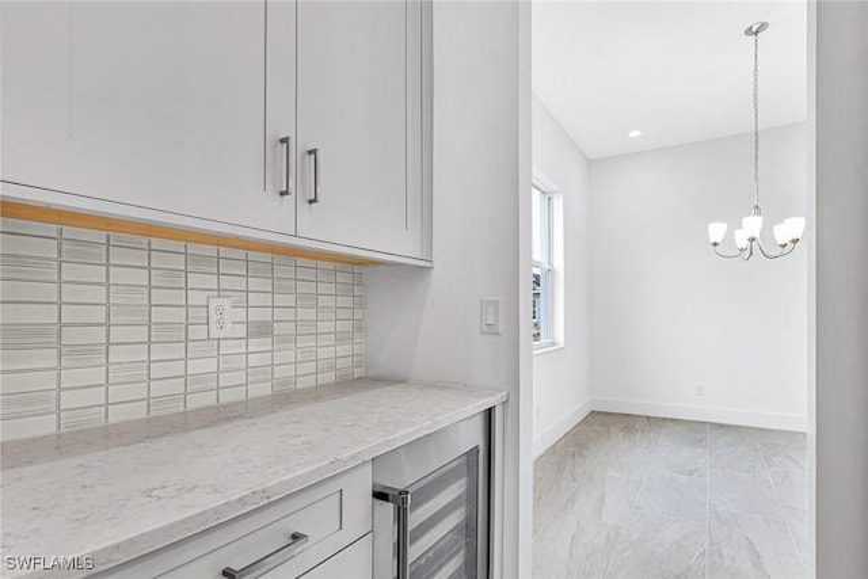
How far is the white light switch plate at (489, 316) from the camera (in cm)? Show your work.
Opposite edges: (490, 297), (490, 335)
Real span ≈ 11.9 cm
Apparent span = 335 - 297 = 38 px
Focal length ≈ 480 px
Distance from the camera = focal length · real span / apparent span = 480 · 11.9 / 38 = 150.3 cm
